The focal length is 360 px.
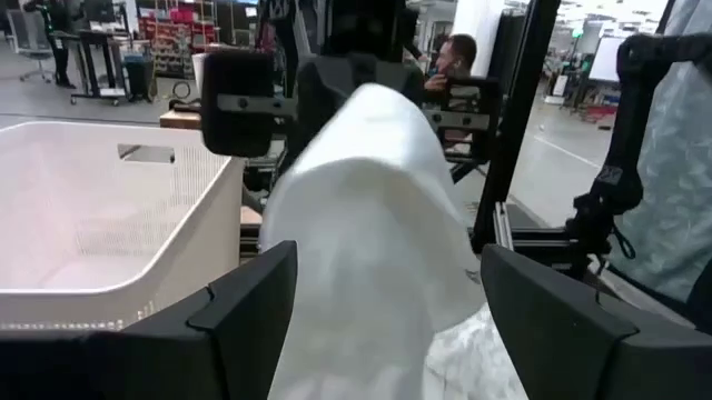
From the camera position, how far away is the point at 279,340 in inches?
3.52

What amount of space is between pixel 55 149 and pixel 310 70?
512 millimetres

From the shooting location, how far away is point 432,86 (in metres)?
0.236

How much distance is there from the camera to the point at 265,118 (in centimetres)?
22.4

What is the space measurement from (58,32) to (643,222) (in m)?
5.895

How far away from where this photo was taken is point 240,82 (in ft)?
0.690

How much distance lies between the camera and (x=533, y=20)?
1.752 ft

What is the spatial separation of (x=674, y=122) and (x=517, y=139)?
5.849 feet

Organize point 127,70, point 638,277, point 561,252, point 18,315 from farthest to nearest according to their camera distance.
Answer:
1. point 127,70
2. point 638,277
3. point 561,252
4. point 18,315

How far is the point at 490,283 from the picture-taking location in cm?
10.0

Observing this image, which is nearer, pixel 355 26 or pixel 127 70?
pixel 355 26

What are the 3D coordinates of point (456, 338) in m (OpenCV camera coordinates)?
(0.118, 0.164, 0.433)

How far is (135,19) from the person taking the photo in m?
4.298

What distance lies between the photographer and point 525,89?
0.574 metres

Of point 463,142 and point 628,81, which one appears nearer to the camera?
point 463,142

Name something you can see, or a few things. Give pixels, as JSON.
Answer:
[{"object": "white cloth", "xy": [367, 222]}]

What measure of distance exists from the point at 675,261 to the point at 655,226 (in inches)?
8.34

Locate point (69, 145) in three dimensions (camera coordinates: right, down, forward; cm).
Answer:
(-41.8, -8.4, 51.5)
